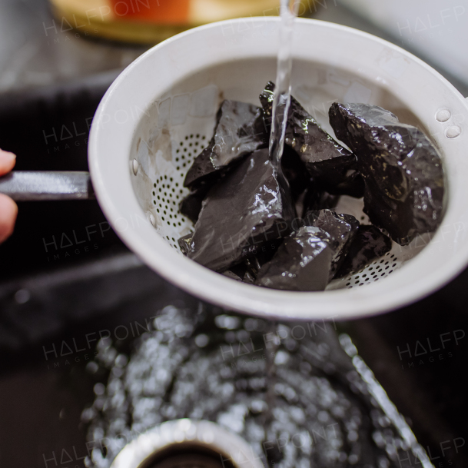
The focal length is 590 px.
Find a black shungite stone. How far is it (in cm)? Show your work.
Location: (393, 169)
Edge pixels: (355, 103), (429, 230)
Apparent size = sqrt((429 - 355)^2 + (230 - 103)^2) = 147 px
True size ≈ 6.9 cm
Depth = focal length * true size / apparent size = 590 * 6.9 / 147 = 27.7 cm
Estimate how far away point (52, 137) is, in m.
0.42
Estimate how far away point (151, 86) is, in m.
0.28
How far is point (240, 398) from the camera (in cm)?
40.1
